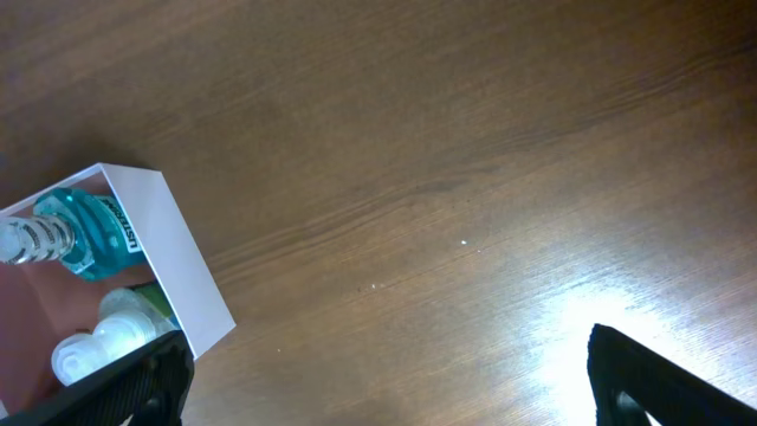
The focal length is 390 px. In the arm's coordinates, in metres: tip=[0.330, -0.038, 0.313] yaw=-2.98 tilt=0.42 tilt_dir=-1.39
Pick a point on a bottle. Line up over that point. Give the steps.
Bottle: pixel (77, 232)
Where the gripper would land: (379, 241)
Gap right in the picture ~ -0.226 m
Gap up in the picture ~ 0.018 m
Picture right, in the arm's axes = (cos(yaw), sin(yaw)) = (cos(-2.98), sin(-2.98)) = (-0.987, -0.161)
Picture up, in the arm's axes = (-sin(yaw), cos(yaw)) = (0.161, -0.987)
Move = gap right * picture right + gap up * picture up = -0.226 * (-0.987, -0.161) + 0.018 * (0.161, -0.987) = (0.226, 0.019) m
Target = tip + move = (0.330, -0.038) + (0.226, 0.019) = (0.556, -0.019) m
Length of the move = sqrt(0.226**2 + 0.019**2) = 0.227 m
Lined up before moving (within 0.02 m)? 0.227 >= 0.02, so no
